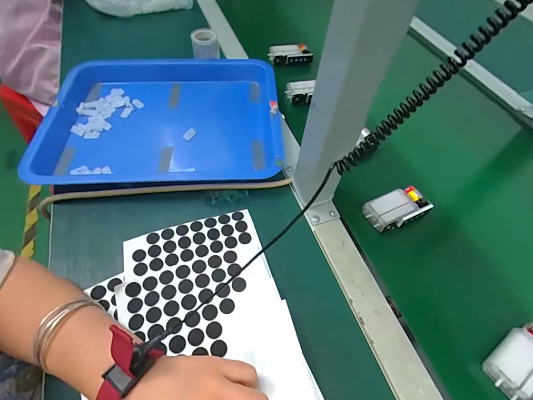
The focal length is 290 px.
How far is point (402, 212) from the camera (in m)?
0.36
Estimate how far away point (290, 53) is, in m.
0.55
